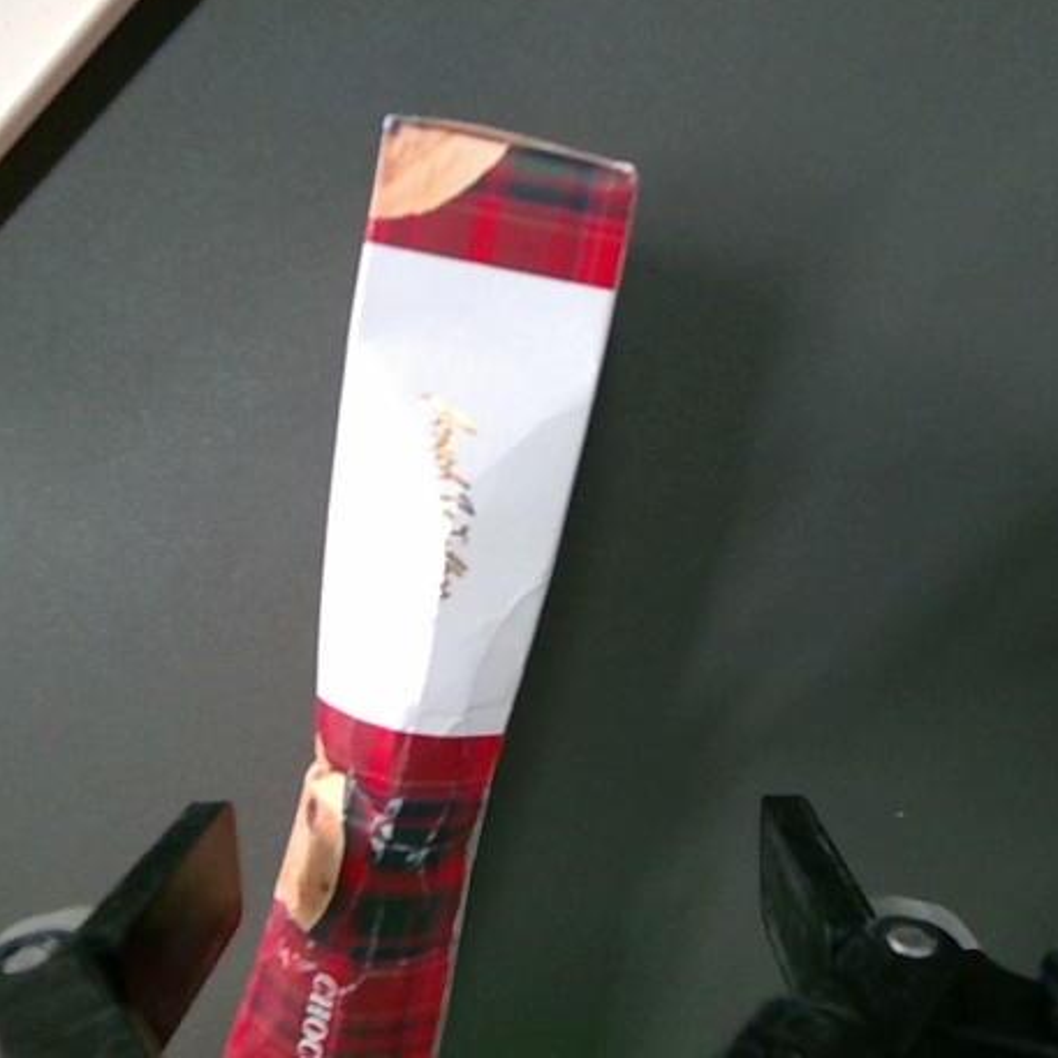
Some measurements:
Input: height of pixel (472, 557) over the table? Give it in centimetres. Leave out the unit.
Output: 6.5
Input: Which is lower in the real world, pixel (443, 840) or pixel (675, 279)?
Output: pixel (675, 279)
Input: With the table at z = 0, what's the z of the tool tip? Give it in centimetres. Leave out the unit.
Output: 5.9
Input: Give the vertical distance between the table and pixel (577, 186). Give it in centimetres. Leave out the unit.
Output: 6.5
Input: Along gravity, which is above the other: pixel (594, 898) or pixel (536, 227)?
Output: pixel (536, 227)
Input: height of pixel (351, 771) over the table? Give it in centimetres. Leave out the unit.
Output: 6.2
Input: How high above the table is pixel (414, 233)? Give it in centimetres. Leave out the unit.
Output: 6.7
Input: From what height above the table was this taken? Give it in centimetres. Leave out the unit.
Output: 21.4
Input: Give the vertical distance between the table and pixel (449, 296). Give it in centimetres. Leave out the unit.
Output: 6.6
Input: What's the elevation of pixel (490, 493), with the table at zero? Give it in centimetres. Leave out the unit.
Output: 6.5
